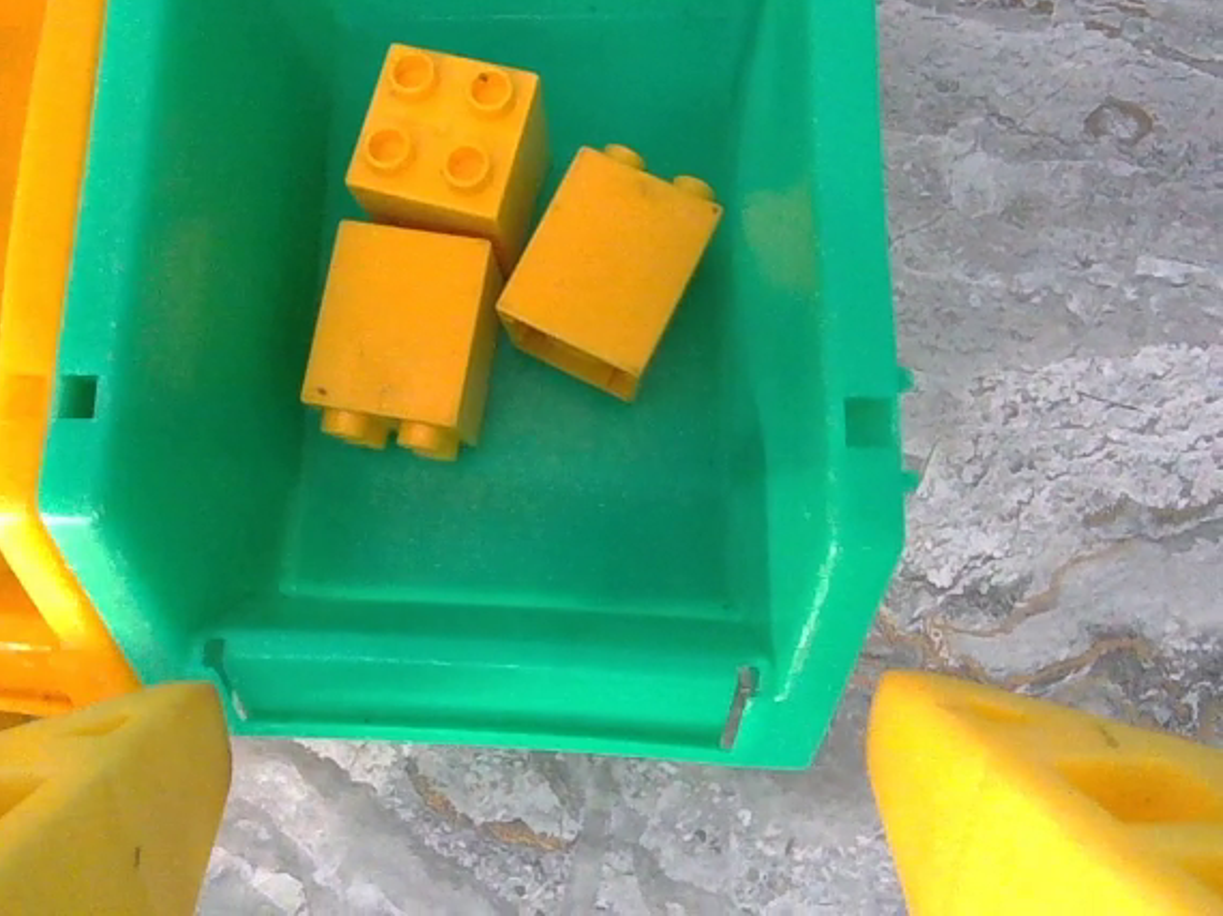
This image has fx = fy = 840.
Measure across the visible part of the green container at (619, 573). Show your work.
Actual size: about 11.9 cm
Opposite edges: (65, 327), (891, 327)
Size in pixels = 891 - 65 = 826 px
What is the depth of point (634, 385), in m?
0.18
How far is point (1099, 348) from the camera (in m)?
0.19
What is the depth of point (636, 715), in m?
0.15
